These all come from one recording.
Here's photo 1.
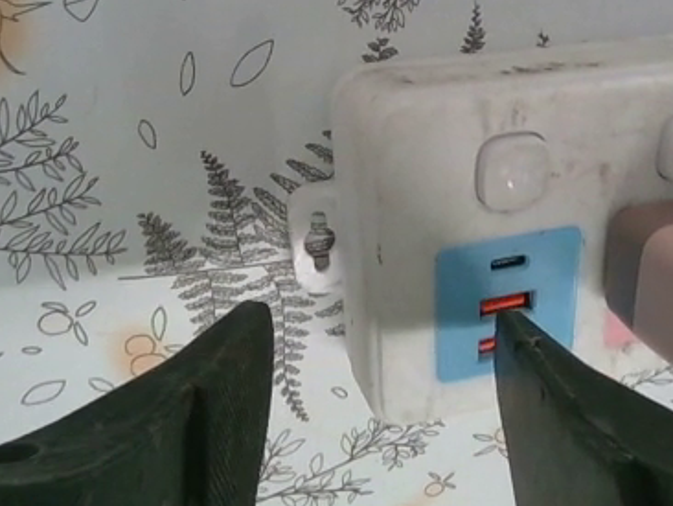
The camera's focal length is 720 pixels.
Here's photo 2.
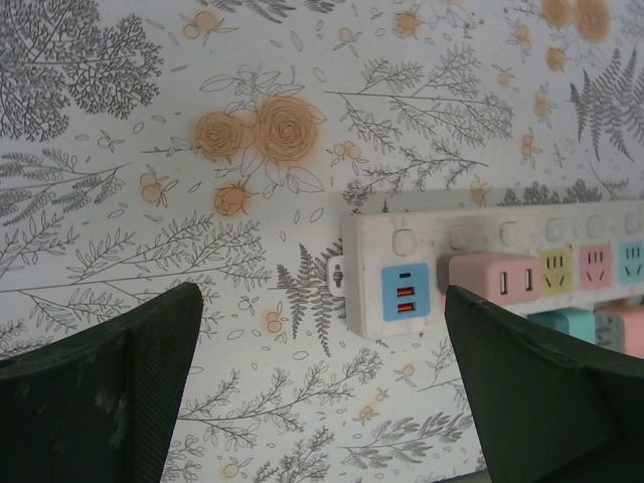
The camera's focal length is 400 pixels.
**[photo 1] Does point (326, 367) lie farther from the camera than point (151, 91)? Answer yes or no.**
Yes

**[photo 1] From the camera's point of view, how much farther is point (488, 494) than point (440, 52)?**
64 millimetres

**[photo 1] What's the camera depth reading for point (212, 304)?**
174 millimetres

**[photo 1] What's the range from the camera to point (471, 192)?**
142 millimetres

